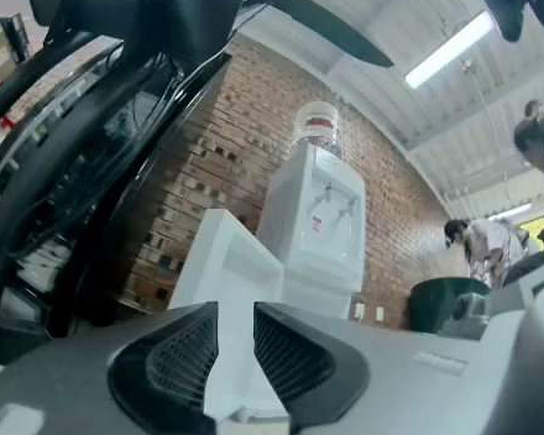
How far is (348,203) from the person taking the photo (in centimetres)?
64.4

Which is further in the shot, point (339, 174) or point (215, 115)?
point (215, 115)

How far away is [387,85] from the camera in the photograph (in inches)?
77.47

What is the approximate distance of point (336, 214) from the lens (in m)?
0.63

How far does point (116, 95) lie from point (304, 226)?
49.9cm

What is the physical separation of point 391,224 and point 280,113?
4.319 feet

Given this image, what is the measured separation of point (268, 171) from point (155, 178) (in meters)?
0.67

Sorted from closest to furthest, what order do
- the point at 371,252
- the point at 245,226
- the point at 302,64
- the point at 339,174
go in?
1. the point at 339,174
2. the point at 245,226
3. the point at 371,252
4. the point at 302,64

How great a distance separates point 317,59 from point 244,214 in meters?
2.13

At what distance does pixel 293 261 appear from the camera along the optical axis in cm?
45.4

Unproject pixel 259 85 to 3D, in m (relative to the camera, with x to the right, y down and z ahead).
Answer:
(-0.062, -0.953, 1.189)

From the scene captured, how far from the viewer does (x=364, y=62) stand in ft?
5.84

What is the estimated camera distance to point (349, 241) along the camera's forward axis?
618 millimetres

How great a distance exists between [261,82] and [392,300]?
1.95 meters

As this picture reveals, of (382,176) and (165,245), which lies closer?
(165,245)

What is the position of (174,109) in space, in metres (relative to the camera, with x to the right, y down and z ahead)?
(-0.221, -0.262, 0.366)

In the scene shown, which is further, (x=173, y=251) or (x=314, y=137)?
(x=314, y=137)

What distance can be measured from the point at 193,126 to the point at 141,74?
14.33 inches

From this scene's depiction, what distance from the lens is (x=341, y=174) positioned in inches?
25.33

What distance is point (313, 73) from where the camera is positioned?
1.70 meters

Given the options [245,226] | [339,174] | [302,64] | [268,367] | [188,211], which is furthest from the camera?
[302,64]

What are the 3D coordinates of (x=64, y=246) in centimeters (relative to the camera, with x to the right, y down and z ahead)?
(-33.2, 5.0, 18.9)

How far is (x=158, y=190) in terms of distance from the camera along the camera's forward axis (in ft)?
1.65
